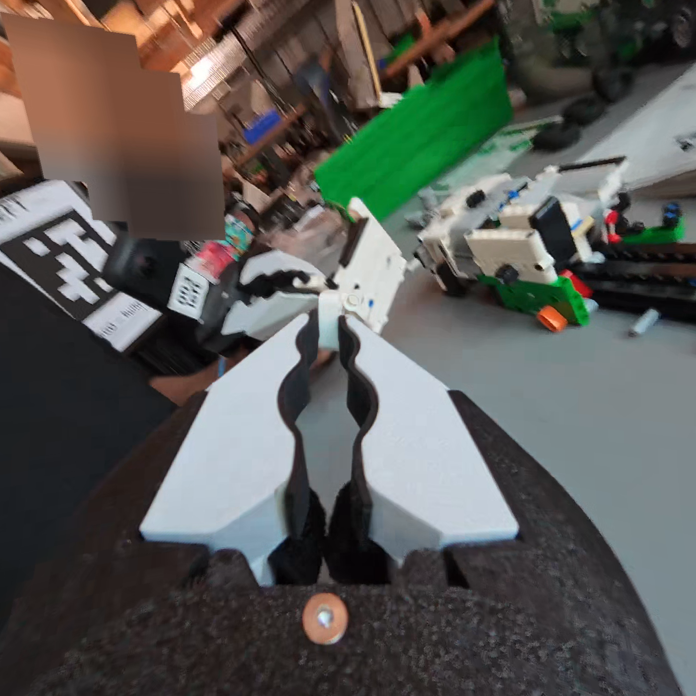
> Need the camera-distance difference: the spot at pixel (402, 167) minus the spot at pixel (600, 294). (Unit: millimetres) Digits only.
343
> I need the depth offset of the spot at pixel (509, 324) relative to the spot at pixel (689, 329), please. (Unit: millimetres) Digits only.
75
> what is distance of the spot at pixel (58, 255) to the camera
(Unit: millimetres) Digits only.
585
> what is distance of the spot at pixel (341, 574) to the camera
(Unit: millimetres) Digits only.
187
